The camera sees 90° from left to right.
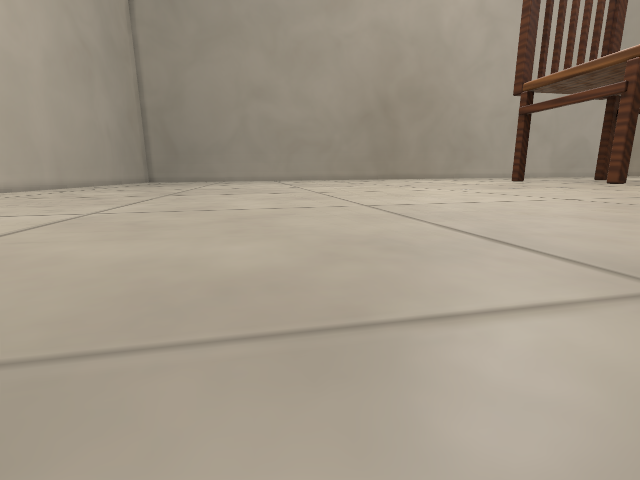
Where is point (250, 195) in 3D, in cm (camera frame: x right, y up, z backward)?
(-16.7, 10.7, -76.8)

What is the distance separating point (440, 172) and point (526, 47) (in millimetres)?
1293

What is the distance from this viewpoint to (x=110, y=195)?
82.0cm

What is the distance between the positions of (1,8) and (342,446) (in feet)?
5.277

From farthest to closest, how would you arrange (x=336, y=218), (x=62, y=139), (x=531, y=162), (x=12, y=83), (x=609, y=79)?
(x=531, y=162), (x=609, y=79), (x=62, y=139), (x=12, y=83), (x=336, y=218)

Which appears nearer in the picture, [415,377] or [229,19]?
[415,377]

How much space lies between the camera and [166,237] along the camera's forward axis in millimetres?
255

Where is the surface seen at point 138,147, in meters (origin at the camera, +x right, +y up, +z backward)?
(-1.253, 0.639, -2.207)

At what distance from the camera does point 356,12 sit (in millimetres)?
2456

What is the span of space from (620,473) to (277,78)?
8.936ft

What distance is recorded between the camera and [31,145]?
1.131 metres

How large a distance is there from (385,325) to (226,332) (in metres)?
0.051

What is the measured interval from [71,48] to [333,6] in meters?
1.810

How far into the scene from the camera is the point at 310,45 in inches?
95.90

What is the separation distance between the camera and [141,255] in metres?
0.198

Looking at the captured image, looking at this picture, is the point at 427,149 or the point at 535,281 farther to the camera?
the point at 427,149

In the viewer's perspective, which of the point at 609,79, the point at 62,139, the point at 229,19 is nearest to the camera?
the point at 62,139

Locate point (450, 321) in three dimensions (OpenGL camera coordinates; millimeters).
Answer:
(43, -27, -106)

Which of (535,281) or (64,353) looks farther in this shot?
(535,281)

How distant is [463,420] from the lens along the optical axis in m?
0.064

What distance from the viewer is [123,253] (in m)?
0.204

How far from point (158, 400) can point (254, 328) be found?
36mm

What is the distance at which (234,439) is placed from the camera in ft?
0.196
